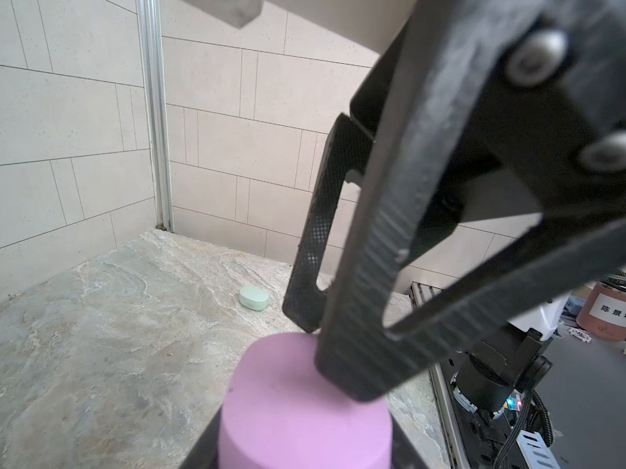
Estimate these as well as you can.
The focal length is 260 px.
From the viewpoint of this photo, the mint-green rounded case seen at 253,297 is 0.50 meters away.
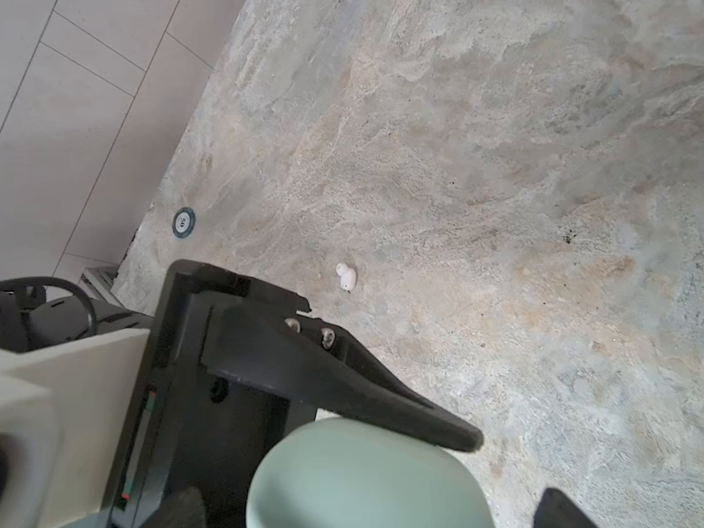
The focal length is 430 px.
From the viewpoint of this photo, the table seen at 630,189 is 0.34 meters away.
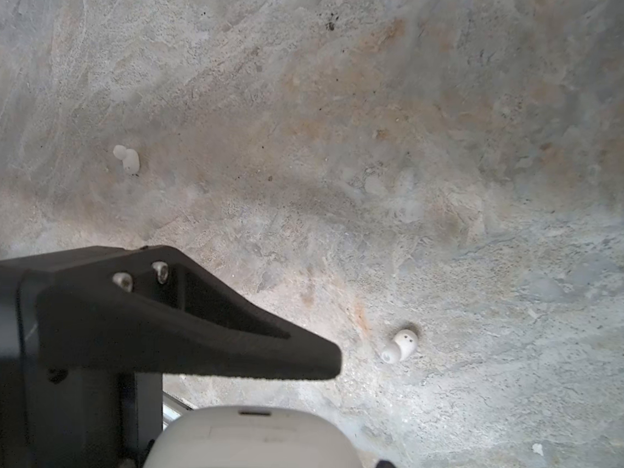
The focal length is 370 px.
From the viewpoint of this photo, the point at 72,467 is 0.09 meters away.
